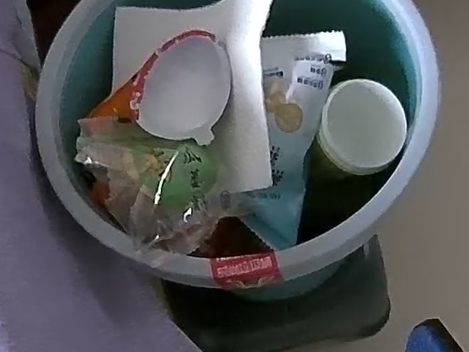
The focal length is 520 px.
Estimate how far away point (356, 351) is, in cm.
61.8
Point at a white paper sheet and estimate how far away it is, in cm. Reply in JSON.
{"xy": [246, 47], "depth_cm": 27.7}
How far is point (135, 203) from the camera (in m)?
0.26
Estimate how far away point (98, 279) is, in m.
0.26
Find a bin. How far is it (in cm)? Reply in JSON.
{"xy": [423, 39], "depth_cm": 26.2}
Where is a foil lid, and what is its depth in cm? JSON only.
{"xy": [187, 89], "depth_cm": 28.9}
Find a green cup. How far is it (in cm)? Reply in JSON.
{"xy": [359, 131], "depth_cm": 28.2}
